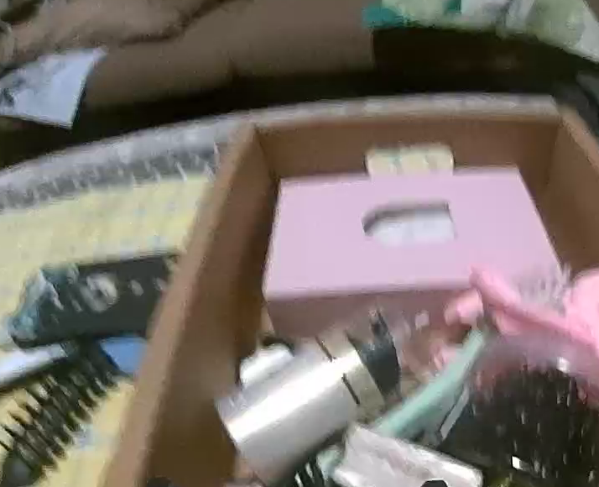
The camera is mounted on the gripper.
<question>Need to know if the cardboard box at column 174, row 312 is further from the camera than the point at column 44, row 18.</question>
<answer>no</answer>
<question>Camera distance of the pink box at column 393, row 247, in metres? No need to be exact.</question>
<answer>0.30</answer>
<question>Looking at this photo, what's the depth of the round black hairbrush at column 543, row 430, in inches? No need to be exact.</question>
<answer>6</answer>
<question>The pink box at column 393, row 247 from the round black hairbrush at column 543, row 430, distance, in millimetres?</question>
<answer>157</answer>
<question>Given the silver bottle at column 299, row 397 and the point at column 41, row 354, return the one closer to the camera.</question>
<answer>silver bottle at column 299, row 397</answer>
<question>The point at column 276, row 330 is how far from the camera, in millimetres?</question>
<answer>299</answer>
